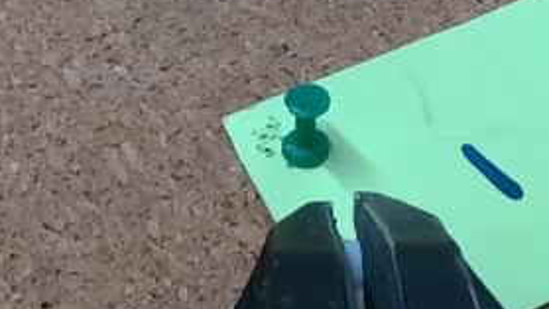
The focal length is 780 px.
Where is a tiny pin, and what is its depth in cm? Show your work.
Location: (305, 124)
Edge pixels: (305, 85), (305, 168)
Span in pixels = 168 - 85 = 83 px
Real span: about 1.4 cm
Distance = focal length * real span / span in pixels = 780 * 1.4 / 83 = 13.2 cm
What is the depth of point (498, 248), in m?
0.12
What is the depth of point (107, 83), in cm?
13.5
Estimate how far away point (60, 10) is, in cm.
14.5
